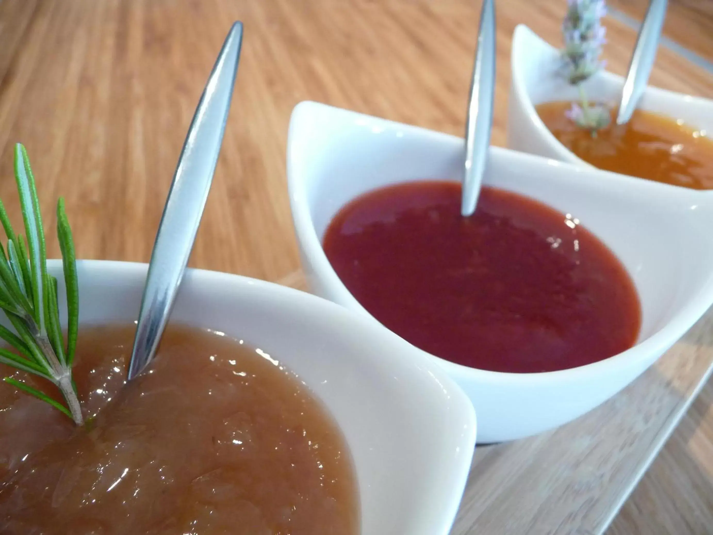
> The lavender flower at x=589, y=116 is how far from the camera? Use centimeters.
about 24 cm
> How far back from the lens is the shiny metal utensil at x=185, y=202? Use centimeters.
about 15 cm
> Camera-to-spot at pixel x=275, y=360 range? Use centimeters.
about 16 cm
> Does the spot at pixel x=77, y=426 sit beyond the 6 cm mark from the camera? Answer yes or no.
yes
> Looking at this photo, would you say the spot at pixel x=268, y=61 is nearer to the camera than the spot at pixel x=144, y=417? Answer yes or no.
no
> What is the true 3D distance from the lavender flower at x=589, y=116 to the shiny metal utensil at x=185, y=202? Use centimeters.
about 14 cm
